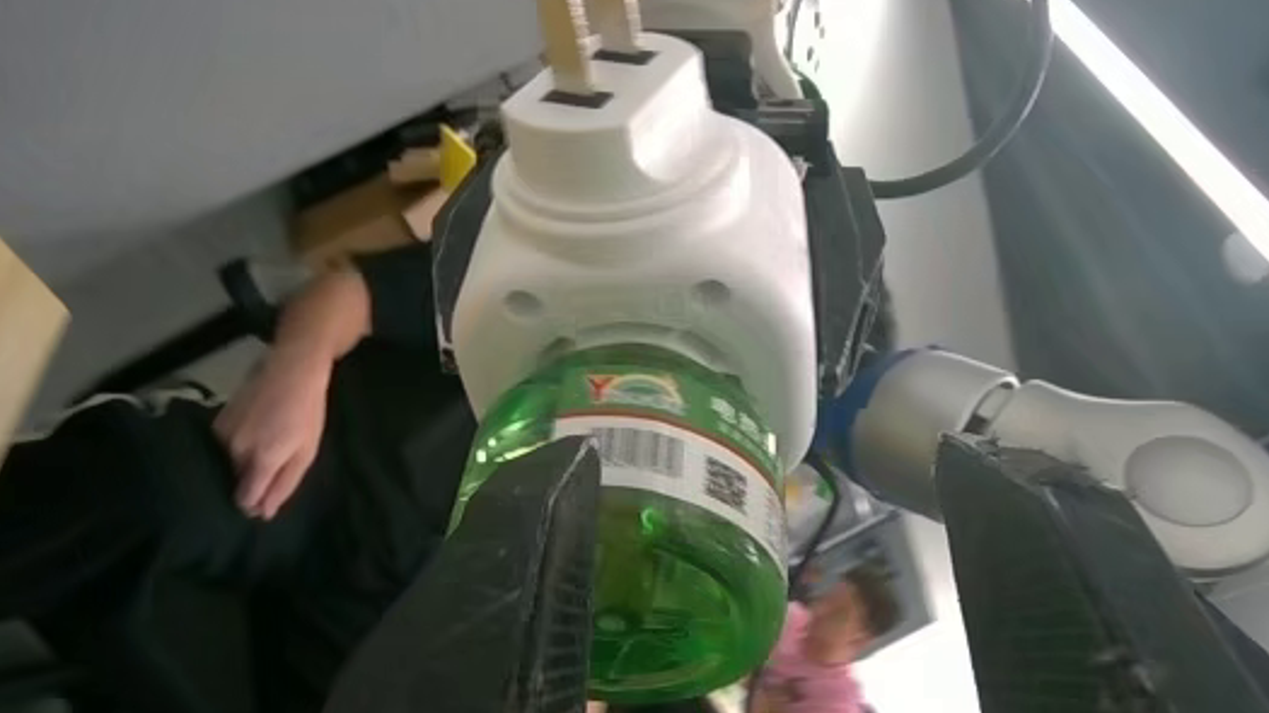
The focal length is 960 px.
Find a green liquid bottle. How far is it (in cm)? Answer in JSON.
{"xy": [694, 545], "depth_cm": 10.4}
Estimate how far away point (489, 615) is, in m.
0.069
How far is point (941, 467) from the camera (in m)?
0.102
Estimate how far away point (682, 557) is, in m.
0.104
